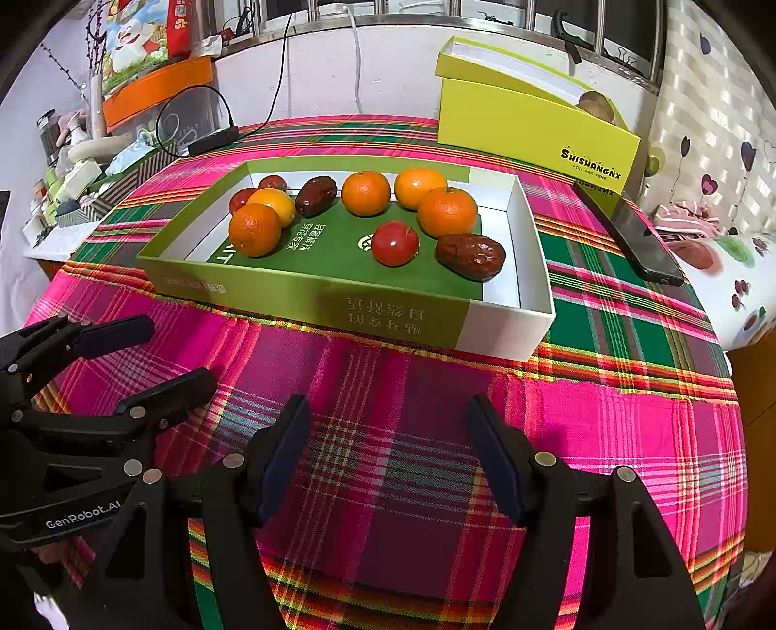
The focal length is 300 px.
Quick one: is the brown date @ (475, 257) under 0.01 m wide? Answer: nope
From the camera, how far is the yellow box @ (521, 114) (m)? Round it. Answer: 0.27 m
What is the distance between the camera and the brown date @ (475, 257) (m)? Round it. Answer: 0.15 m
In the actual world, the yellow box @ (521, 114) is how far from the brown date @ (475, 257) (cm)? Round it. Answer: 28 cm
